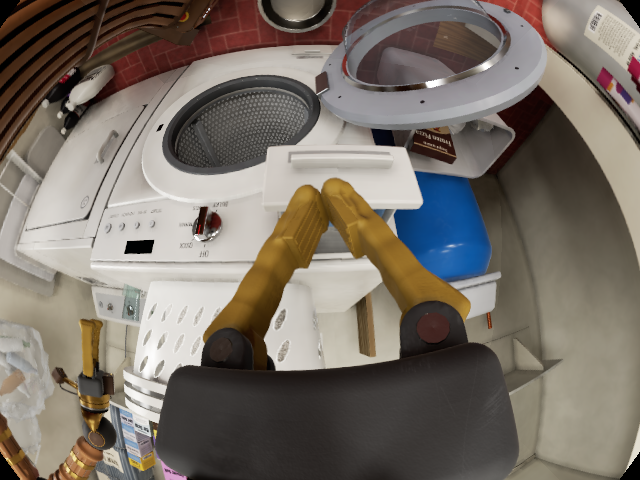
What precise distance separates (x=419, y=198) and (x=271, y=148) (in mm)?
192

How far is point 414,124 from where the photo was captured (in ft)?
0.993

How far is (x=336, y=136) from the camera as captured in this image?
0.478m

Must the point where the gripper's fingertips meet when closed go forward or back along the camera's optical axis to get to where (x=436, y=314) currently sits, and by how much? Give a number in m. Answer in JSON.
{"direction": "back", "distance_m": 0.080}

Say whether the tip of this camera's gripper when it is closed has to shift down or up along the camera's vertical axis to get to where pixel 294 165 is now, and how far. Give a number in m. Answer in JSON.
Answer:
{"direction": "up", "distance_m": 0.063}

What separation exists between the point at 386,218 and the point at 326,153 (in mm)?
149

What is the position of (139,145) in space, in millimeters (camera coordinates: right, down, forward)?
(-526, -275, 490)

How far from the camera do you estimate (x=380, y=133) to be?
978mm

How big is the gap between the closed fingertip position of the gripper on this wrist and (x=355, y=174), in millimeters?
141

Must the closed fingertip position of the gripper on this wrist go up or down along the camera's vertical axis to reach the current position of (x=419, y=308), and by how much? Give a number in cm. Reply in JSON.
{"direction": "down", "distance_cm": 4.1}

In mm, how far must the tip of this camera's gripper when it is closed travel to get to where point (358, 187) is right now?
130

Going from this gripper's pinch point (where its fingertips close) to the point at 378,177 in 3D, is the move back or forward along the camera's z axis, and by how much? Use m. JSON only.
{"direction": "forward", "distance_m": 0.125}

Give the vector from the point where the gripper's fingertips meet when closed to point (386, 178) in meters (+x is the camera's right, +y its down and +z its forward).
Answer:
(0.075, -0.050, 0.125)

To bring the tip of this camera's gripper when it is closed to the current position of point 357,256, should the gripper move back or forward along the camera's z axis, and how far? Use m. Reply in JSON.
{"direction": "back", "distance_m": 0.027}

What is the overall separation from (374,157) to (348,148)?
44 millimetres

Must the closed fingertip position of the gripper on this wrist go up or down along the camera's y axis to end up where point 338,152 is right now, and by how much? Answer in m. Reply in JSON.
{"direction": "up", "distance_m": 0.086}

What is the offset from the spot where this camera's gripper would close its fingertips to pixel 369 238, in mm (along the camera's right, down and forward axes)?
(16, 22, -45)

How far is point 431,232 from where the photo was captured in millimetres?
715

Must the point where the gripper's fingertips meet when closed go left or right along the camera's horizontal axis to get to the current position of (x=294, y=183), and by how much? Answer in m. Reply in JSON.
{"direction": "left", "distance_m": 0.032}

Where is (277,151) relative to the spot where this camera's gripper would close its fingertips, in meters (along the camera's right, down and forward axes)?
(-0.056, -0.088, 0.138)
